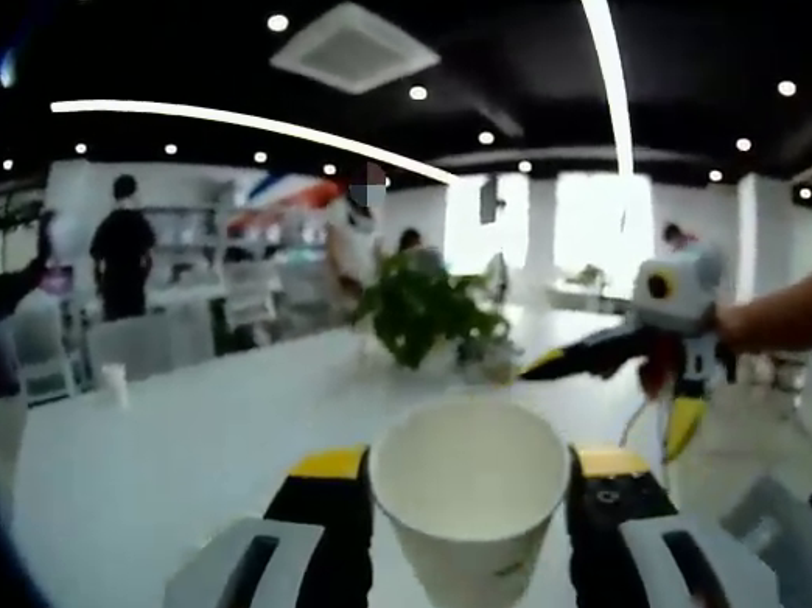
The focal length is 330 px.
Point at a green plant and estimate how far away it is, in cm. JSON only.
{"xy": [420, 307], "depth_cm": 72.8}
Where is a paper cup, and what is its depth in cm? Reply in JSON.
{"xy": [469, 478], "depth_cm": 9.6}
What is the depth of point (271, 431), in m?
0.53
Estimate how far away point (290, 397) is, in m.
0.68
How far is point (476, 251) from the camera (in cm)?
582.0
